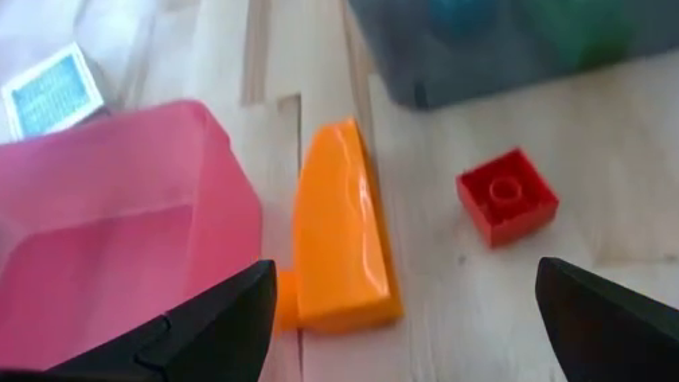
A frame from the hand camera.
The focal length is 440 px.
Operator: How far is the small red brick at (507, 197) from where the picture was taken? Write numbers in words.
Robot: one hundred eighty-four millimetres
Operator: How far is the spot at (467, 331) from where the picture was taken? Write numbers in words.
Robot: one hundred seventy-nine millimetres
Operator: How far is the spot at (533, 147) from where the picture was taken? Write numbers in words.
Robot: two hundred thirteen millimetres
Operator: How far is the spot at (109, 285) from where the picture was taken? Write numbers in words.
Robot: two hundred forty-five millimetres
Operator: How far is the spot at (175, 7) from where the picture was taken? Write numbers in words.
Robot: three hundred seventy-five millimetres
Operator: How far is the spot at (330, 265) from where the picture was taken? Write numbers in words.
Robot: one hundred seventy-nine millimetres
Operator: Quick one: the spot at (194, 8) or the spot at (503, 240), which is farther out from the camera?
Robot: the spot at (194, 8)
Operator: How far is the small red brick at (507, 197) from the spot at (533, 147)? Write numbers in words.
Robot: forty-five millimetres
